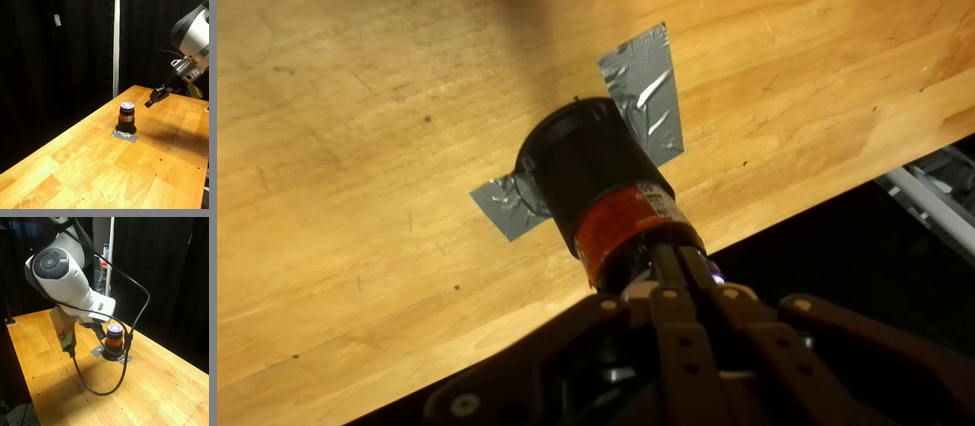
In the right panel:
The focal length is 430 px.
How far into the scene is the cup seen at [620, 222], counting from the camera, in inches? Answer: Roughly 9.8 in.
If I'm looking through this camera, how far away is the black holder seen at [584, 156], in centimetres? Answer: Somewhere near 27.8 cm.
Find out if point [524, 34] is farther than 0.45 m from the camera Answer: no
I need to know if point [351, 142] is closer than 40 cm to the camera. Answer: yes
